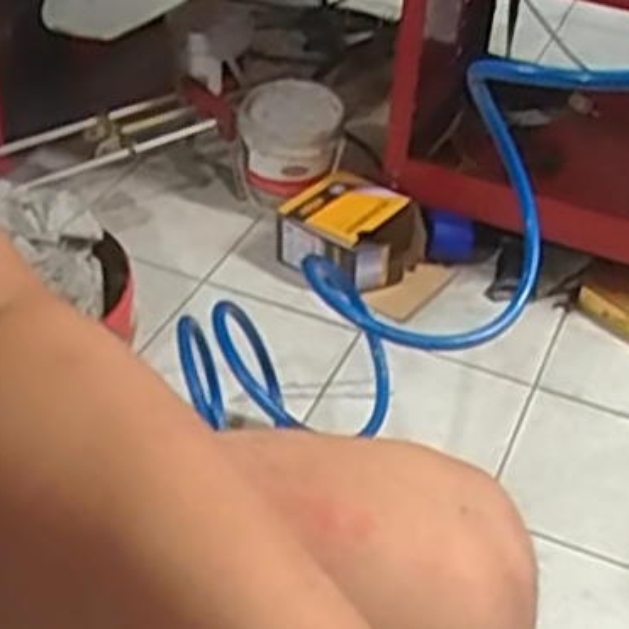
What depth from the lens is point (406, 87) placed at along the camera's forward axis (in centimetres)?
123.4

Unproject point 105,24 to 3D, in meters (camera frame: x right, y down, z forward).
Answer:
(-0.223, -0.311, 1.175)

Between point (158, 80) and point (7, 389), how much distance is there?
4.128ft

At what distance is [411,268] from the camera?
1290 mm

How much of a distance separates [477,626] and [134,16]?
3.183ft

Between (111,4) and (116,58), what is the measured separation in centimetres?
37.6

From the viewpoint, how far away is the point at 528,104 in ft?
4.792

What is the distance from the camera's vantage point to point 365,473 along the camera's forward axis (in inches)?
13.53

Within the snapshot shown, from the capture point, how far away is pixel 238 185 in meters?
1.383

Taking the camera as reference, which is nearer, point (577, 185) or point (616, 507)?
point (616, 507)

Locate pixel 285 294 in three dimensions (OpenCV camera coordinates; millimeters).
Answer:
(-33, -24, 1267)

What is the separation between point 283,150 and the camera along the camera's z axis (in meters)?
1.309

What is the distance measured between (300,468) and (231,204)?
1070 millimetres

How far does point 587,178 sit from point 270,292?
0.463 m

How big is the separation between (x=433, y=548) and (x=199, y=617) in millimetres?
111

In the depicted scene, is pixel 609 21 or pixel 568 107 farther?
pixel 609 21

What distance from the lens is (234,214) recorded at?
1373mm

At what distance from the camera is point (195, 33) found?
4.805 feet

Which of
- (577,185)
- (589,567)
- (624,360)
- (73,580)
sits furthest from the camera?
(577,185)

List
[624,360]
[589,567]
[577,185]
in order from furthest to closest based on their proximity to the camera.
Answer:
[577,185] → [624,360] → [589,567]

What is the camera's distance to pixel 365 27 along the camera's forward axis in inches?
69.04

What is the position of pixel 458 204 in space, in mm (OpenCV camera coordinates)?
(165, -127, 1253)
